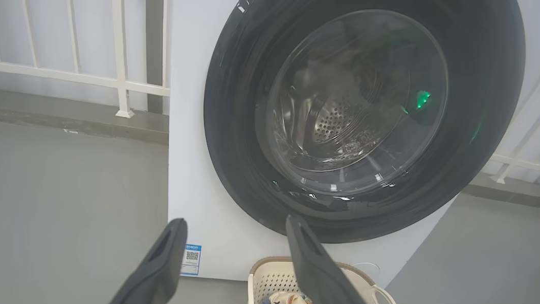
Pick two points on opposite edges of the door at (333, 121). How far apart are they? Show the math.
Real size ≈ 45.9 cm
Opposite edges: (204, 121), (510, 121)
Size in the image = 510 - 204 = 306 px
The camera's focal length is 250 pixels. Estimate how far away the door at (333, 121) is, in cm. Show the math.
Distance = focal length × real size / size in the image = 250 × 45.9 / 306 = 37.5 cm
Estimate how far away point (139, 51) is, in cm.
104.0
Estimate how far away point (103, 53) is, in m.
1.031
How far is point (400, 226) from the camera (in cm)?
47.6
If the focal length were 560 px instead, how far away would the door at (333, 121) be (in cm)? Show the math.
Distance = focal length × real size / size in the image = 560 × 45.9 / 306 = 84.0 cm
